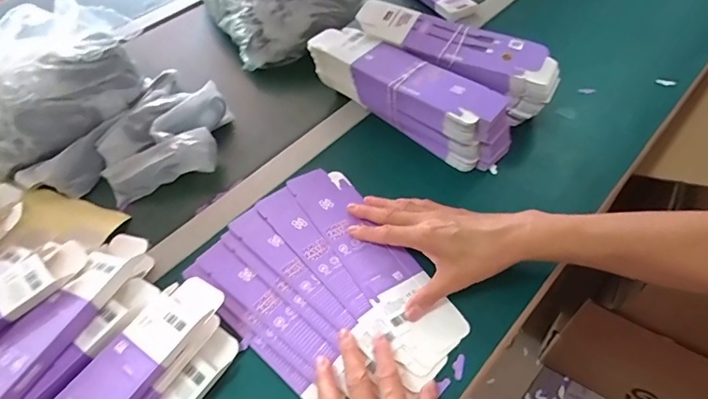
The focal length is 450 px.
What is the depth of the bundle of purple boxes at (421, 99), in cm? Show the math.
Edges: (307, 43), (510, 145)
Physical size ~ 28.4 cm
Apparent size = sqrt((510 - 307)**2 + (145 - 43)**2) = 227 px
Distance from the camera = focal length * physical size / apparent size = 450 * 28.4 / 227 = 56.3 cm
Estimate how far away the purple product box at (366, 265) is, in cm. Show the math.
Edges: (296, 176), (446, 354)
Physical size ~ 24.2 cm
Apparent size = sqrt((446 - 296)**2 + (354 - 176)**2) = 233 px
Distance from the camera = focal length * physical size / apparent size = 450 * 24.2 / 233 = 46.7 cm
